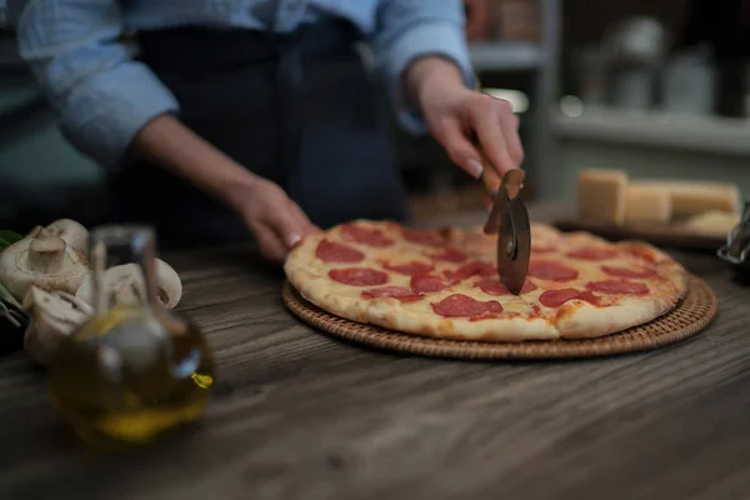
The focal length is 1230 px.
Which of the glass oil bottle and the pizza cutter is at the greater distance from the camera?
The pizza cutter
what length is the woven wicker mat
306 millimetres
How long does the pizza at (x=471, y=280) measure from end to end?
321 millimetres
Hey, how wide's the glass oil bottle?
93 millimetres
